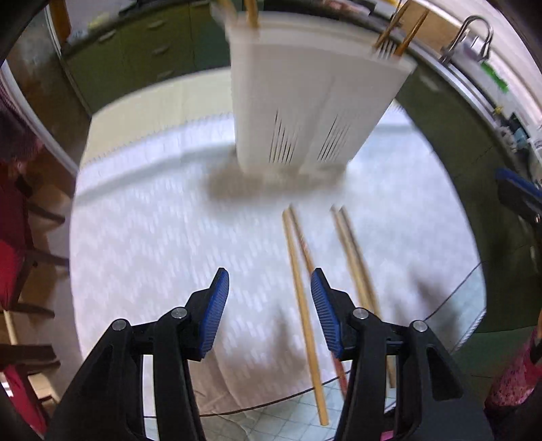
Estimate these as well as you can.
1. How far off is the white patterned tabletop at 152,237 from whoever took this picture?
195 millimeters
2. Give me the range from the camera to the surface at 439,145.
557 millimeters
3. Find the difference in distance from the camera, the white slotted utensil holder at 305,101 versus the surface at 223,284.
26 millimeters
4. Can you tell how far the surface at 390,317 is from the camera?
186 millimeters
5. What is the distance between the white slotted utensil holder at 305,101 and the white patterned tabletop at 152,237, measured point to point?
194 millimeters
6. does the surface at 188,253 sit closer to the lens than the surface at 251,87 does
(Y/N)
N
